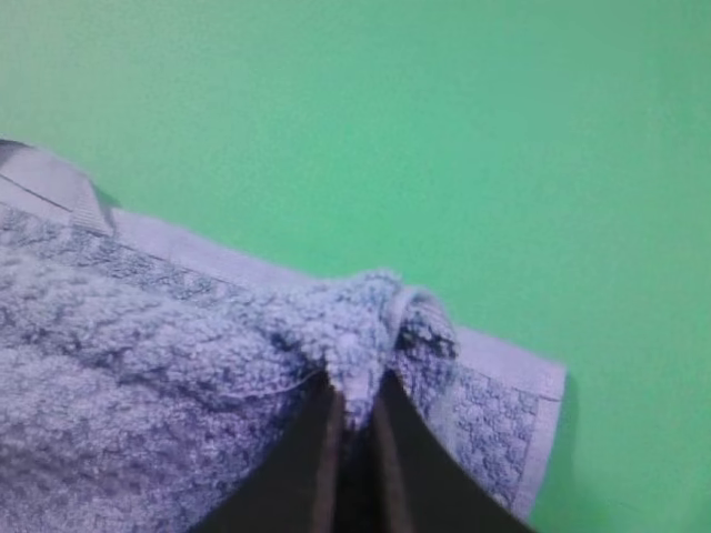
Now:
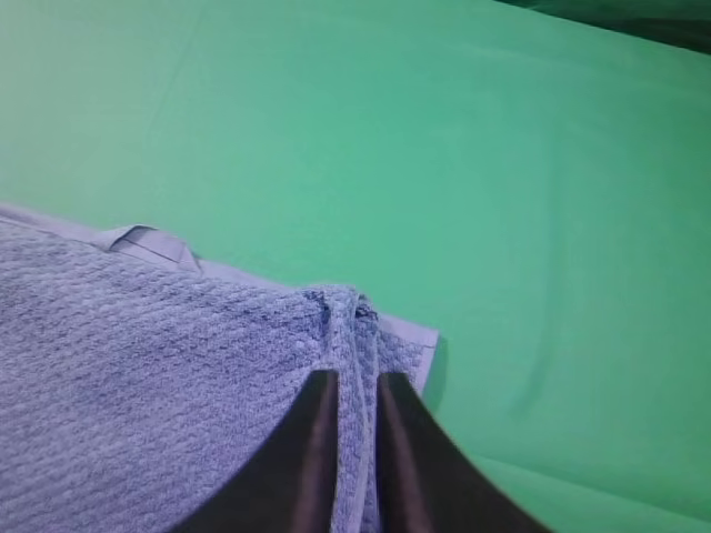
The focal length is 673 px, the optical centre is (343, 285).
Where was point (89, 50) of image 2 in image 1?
out of view
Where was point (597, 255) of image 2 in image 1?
out of view
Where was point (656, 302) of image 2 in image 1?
out of view
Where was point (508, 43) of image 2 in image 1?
out of view
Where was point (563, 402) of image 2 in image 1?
out of view
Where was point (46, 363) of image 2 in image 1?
out of view
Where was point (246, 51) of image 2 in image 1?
out of view
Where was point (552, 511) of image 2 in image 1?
out of view
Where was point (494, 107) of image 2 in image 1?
out of view
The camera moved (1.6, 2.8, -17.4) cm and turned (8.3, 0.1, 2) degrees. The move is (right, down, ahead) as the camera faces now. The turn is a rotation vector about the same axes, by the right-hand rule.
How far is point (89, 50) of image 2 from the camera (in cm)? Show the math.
Match in image 1: out of view, so can't triangulate
Estimated depth ≈ 51.2 cm
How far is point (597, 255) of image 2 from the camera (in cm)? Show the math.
Match in image 1: out of view, so can't triangulate
Estimated depth ≈ 45.2 cm
